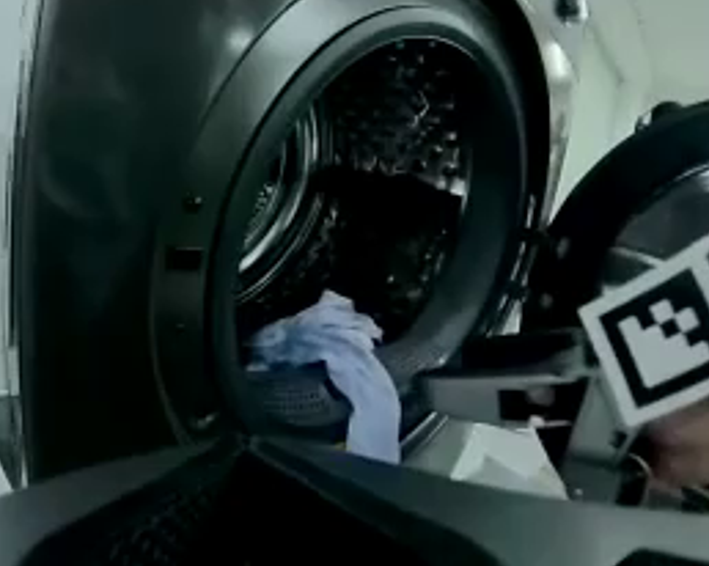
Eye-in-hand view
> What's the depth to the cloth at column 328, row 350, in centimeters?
40.4 centimeters
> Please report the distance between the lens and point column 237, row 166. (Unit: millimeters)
204 millimeters
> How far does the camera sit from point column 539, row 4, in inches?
13.9 inches
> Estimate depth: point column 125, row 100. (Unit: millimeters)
142 millimeters
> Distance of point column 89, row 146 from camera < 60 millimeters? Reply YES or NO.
NO
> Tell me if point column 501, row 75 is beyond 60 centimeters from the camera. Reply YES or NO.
NO
